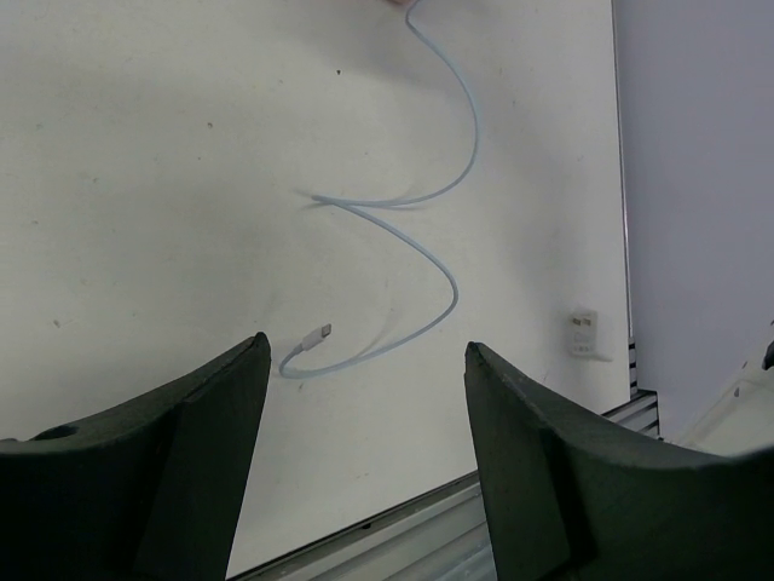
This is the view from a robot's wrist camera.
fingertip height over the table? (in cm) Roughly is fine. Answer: 17 cm
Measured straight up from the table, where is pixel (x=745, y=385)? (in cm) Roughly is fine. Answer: 21 cm
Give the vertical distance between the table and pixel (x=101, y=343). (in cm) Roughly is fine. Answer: 0 cm
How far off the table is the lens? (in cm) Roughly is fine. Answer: 29 cm
